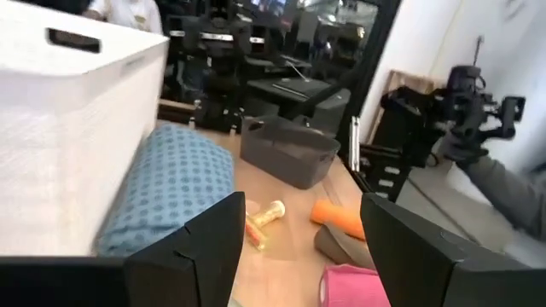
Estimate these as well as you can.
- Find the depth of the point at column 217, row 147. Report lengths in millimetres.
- 462 mm
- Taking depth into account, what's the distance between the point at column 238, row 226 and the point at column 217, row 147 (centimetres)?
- 38.2 cm
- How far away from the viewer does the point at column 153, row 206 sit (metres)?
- 0.321 m
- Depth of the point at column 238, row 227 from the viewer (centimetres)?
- 9.1 cm
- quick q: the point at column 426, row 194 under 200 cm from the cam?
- No
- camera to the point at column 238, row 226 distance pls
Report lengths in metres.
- 0.091 m
